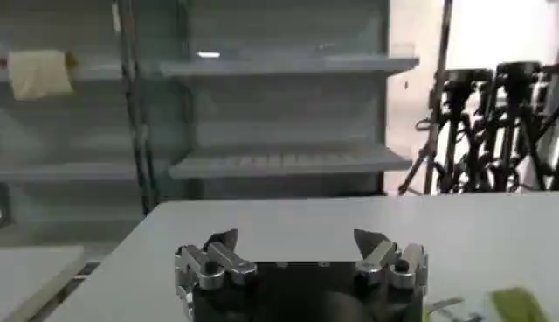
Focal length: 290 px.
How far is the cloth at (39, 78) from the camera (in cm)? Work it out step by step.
Real span ≈ 14.8 cm
Edge pixels: (35, 51), (43, 97)
Span in the image = sqrt((43 - 35)^2 + (97 - 51)^2) = 47 px
Depth = focal length * real span / span in the image = 290 * 14.8 / 47 = 91.3 cm
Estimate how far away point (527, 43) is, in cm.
154.4
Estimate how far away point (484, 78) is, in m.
1.037
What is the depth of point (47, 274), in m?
0.365
